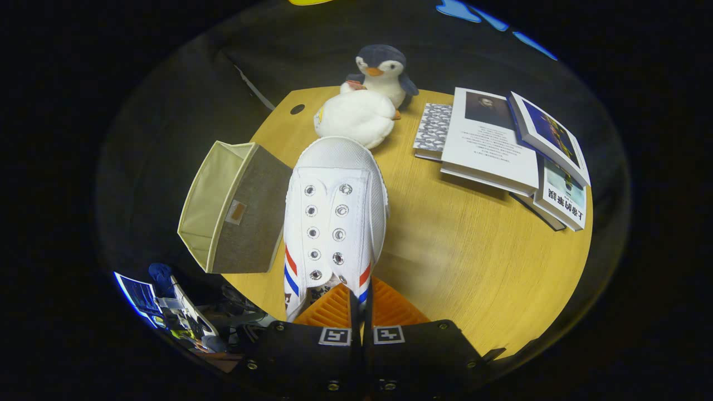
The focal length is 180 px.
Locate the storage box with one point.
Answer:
(234, 206)

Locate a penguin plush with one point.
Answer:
(381, 69)

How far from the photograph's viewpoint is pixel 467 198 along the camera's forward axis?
232 millimetres

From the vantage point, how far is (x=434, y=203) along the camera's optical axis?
9.63 inches

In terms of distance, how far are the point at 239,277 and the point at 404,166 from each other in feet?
1.35

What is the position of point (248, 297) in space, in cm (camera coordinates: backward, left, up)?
(-27.8, 23.0, -21.0)

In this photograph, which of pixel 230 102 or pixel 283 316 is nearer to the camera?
pixel 283 316

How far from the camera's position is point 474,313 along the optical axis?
173 mm

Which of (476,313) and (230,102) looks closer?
(476,313)

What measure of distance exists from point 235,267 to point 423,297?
28.0cm

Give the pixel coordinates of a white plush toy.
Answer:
[356,117]

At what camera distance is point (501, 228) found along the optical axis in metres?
0.20

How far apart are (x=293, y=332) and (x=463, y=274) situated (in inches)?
8.75

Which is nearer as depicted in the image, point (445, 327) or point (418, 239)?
point (445, 327)

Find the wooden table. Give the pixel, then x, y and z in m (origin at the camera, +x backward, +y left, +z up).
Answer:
(474, 256), at (-0.203, -0.151, -0.075)

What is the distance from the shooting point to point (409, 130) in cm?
30.1

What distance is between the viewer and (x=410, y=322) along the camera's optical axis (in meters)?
0.07

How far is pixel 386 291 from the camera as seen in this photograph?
108mm

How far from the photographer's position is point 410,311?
3.23 inches

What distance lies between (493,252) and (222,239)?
0.37 m

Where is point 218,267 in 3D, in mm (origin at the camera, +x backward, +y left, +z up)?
(-187, 203, -98)

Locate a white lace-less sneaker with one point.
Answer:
(335, 211)
